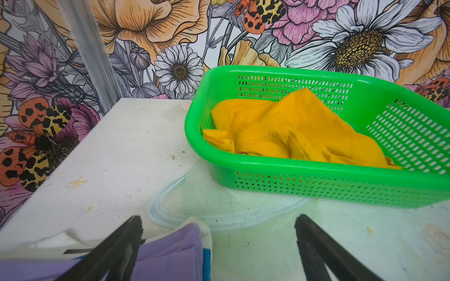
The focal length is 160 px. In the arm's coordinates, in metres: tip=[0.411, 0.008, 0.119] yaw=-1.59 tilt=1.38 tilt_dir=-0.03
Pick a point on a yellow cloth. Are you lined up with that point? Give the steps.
Yellow cloth: pixel (293, 128)
Spot straight below the gripper: (215, 265)
Offset right in the image ~ 0.112 m
Offset up in the image ~ 0.145 m
Image right, in the arm's axes = (cos(yaw), sin(yaw)) = (cos(-1.59), sin(-1.59)) = (-0.019, -1.000)
Image up, in the arm's axes = (-sin(yaw), cos(yaw)) = (1.000, -0.019)
Move = offset right * image right + offset up * image up = 0.112 * (-0.019, -1.000) + 0.145 * (1.000, -0.019) = (0.143, -0.115) m
New position = tip + move = (0.411, 0.008) + (0.143, -0.115) = (0.554, -0.107) m
Length of the move = sqrt(0.143**2 + (-0.115)**2) = 0.184 m
Lined up (within 0.02 m)? 0.184 >= 0.02, so no
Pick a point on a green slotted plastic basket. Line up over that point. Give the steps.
Green slotted plastic basket: pixel (386, 112)
Spot straight below the gripper: (215, 265)
Offset right in the image ~ 0.331 m
Offset up in the image ~ 0.218 m
Image right, in the arm's axes = (cos(yaw), sin(yaw)) = (cos(-1.59), sin(-1.59)) = (-0.019, -1.000)
Image up, in the arm's axes = (-sin(yaw), cos(yaw)) = (1.000, -0.019)
Move = offset right * image right + offset up * image up = 0.331 * (-0.019, -1.000) + 0.218 * (1.000, -0.019) = (0.212, -0.335) m
New position = tip + move = (0.411, 0.008) + (0.212, -0.335) = (0.623, -0.327) m
Length of the move = sqrt(0.212**2 + (-0.335)**2) = 0.396 m
Lined up already (within 0.02 m)? 0.396 >= 0.02, so no
